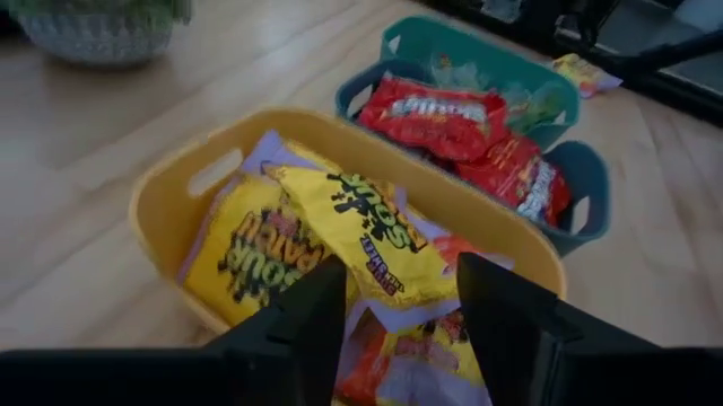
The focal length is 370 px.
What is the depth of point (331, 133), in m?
0.180
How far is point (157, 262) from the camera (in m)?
0.121
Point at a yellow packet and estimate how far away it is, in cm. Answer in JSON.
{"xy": [353, 214], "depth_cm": 12.4}
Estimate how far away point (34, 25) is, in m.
0.216
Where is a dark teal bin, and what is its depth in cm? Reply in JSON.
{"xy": [578, 161], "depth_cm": 22.8}
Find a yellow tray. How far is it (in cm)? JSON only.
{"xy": [166, 213], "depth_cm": 13.5}
